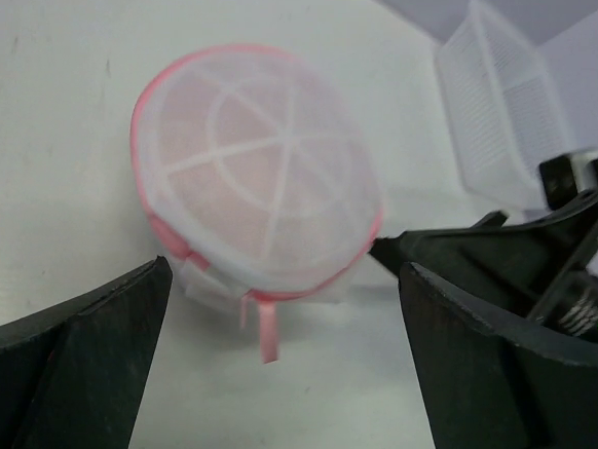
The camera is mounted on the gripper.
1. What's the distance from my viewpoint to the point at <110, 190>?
About 306 millimeters
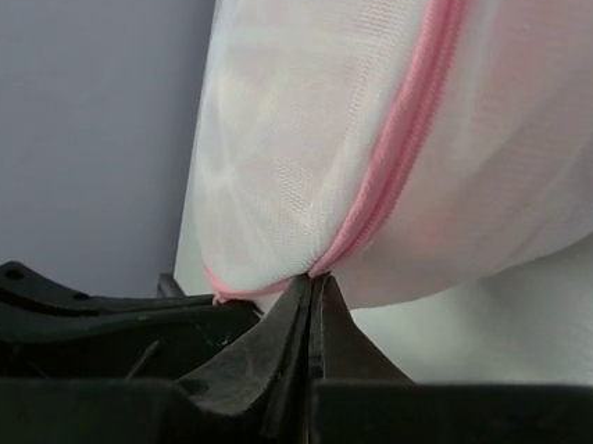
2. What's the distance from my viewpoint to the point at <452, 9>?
About 109 millimeters
